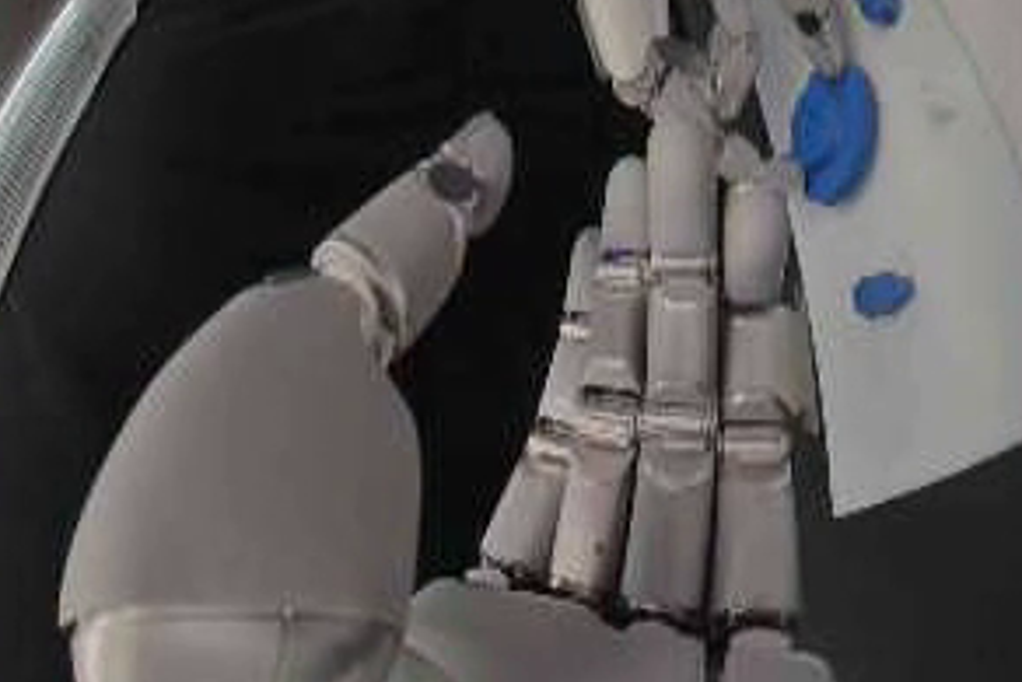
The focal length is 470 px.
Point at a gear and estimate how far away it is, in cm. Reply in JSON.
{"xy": [831, 131], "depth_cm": 18.1}
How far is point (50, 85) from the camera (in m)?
1.20
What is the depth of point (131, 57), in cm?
133.9
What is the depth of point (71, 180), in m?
1.17
